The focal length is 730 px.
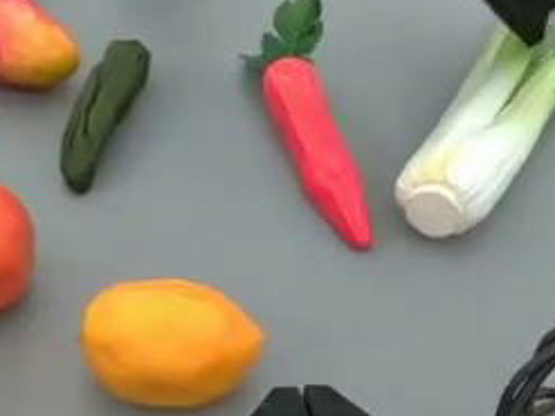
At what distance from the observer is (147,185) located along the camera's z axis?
16.84 inches

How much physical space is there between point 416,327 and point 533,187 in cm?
13.5

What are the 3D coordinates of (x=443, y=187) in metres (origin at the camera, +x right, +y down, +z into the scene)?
(0.086, -0.009, 0.391)

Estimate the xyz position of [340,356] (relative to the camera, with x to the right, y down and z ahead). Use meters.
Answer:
(0.030, 0.071, 0.345)

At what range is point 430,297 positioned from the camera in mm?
375

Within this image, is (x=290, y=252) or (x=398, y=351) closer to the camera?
(x=398, y=351)

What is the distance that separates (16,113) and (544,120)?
333mm

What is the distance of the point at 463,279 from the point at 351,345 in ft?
0.25

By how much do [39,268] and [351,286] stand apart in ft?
0.54

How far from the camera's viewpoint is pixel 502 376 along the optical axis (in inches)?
13.45

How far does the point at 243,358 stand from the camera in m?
0.31

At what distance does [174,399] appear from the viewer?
0.975ft

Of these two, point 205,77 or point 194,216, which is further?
point 205,77

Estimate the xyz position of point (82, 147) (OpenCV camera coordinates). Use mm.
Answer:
(-115, -35, 425)

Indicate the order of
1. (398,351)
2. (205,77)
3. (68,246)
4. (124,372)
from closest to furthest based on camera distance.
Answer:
(124,372) < (398,351) < (68,246) < (205,77)

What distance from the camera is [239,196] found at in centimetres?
42.5

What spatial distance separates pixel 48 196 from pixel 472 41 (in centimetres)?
32.9

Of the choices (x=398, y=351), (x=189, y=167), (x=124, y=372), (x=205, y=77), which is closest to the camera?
(x=124, y=372)

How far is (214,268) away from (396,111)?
182 mm

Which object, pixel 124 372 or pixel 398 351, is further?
pixel 398 351

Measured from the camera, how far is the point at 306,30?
19.71 inches

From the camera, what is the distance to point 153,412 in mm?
316

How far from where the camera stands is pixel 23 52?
46.9cm
